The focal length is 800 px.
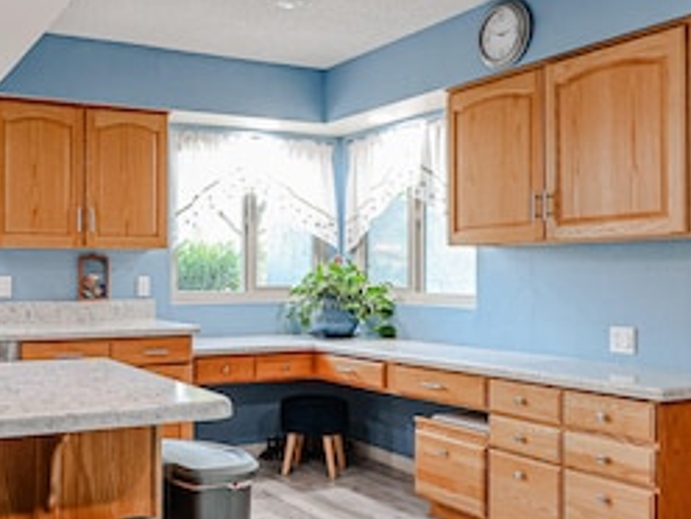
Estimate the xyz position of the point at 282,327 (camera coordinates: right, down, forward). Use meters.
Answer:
(-0.46, 0.46, 5.41)

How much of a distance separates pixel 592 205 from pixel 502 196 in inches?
19.9

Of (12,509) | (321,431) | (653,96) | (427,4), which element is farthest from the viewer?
(321,431)

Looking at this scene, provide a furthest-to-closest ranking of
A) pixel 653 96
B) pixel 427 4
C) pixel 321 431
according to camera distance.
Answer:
pixel 321 431, pixel 427 4, pixel 653 96

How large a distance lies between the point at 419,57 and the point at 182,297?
2.02 meters

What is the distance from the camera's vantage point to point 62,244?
420 centimetres

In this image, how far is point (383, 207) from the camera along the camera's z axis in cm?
535

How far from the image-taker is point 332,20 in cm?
429

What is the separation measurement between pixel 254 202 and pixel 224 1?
173 centimetres

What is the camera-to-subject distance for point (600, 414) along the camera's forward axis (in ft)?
10.9

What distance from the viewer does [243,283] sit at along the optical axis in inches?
209

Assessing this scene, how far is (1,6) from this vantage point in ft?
8.96

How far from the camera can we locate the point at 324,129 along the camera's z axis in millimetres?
5506

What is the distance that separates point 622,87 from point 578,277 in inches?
38.3

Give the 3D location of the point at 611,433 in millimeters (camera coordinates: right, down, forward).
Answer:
(967, 662, 3270)

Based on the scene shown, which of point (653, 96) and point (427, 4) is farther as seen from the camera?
point (427, 4)

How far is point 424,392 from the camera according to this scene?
4.12m

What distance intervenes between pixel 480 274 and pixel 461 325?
13.1 inches

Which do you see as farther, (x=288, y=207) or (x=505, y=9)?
(x=288, y=207)

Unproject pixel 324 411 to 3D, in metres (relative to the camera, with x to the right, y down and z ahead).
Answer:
(-0.16, 0.93, 4.93)

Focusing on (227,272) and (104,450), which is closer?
(104,450)

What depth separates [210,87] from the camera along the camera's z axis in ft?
15.8

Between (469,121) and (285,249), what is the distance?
5.73ft
